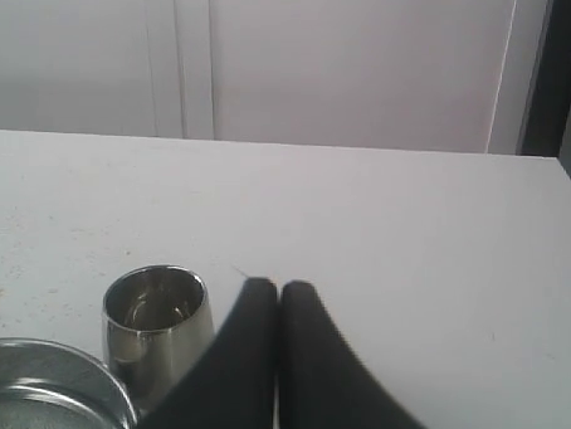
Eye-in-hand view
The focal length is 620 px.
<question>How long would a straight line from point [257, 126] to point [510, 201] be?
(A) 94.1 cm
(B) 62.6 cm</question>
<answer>(B) 62.6 cm</answer>
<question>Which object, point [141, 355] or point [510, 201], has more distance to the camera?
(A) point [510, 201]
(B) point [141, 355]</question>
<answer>(A) point [510, 201]</answer>
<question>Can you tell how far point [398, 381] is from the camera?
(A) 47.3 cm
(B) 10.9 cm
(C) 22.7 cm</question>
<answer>(A) 47.3 cm</answer>
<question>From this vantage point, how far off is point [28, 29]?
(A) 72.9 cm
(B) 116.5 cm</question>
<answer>(B) 116.5 cm</answer>
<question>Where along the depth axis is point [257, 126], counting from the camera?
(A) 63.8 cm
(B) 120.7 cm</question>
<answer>(B) 120.7 cm</answer>
